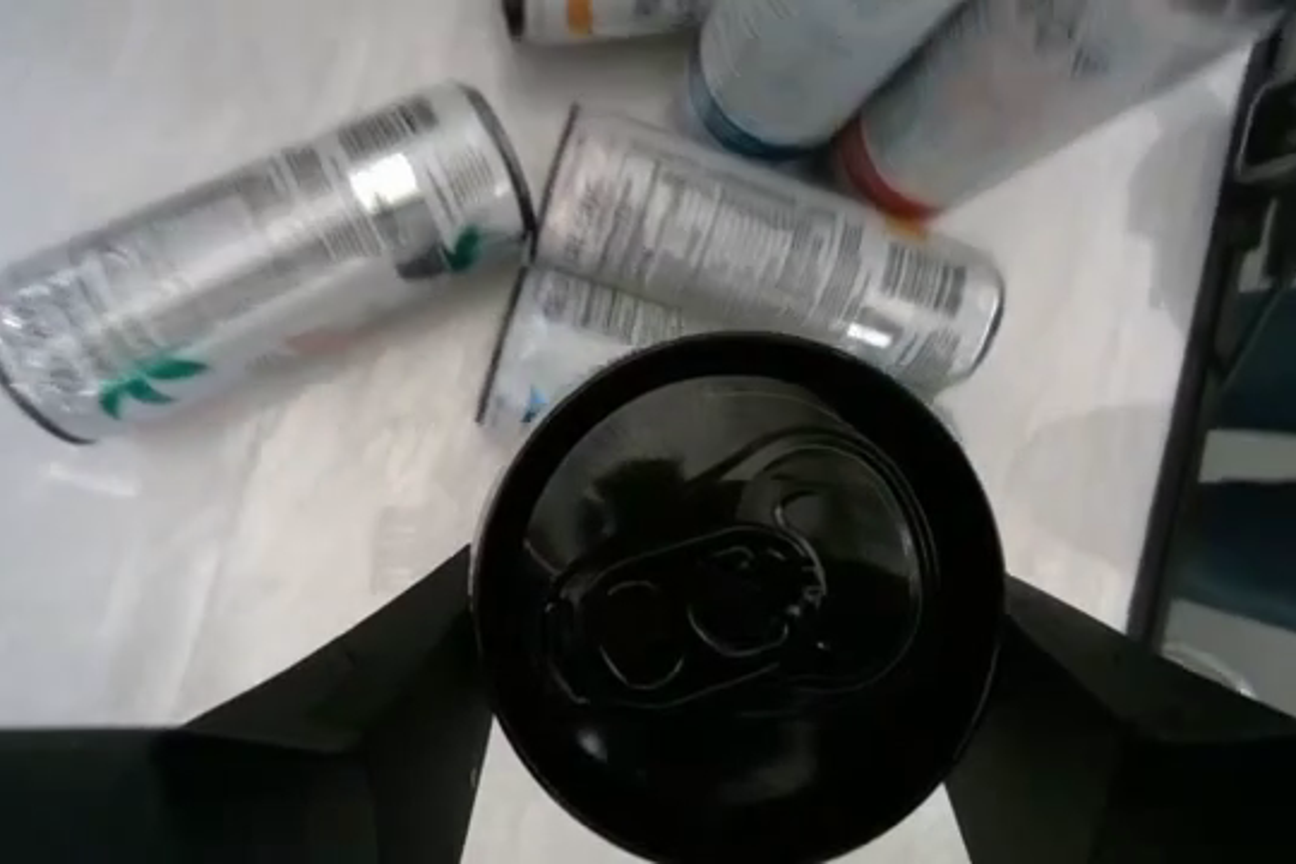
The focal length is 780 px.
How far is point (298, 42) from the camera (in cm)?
27.4
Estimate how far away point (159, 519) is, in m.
0.259
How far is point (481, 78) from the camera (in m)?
0.285
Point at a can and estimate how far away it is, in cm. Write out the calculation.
Pixel: (673, 219)
Edge pixels: (550, 181), (997, 327)
Size in pixels = √((997 − 550)² + (327 − 181)²) = 470 px
Physical size ≈ 15.2 cm
Depth = focal length × physical size / size in pixels = 780 × 15.2 / 470 = 25.2 cm
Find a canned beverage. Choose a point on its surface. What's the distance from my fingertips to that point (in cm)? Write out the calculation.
Where the fingertips would meet: at (686, 573), depth ≈ 11.0 cm
Canned beverage: at (236, 277), depth ≈ 21.5 cm
Forward = object depth − fingertip depth = 21.5 − 11.0 = 10.5 cm
Right of the fingertips ≈ -11.5 cm
Down from the fingertips ≈ -6.4 cm
Straight-line distance = √(forward² + right² + down²) = √(10.5² + (-11.5)² + (-6.4)²) = 16.8 cm
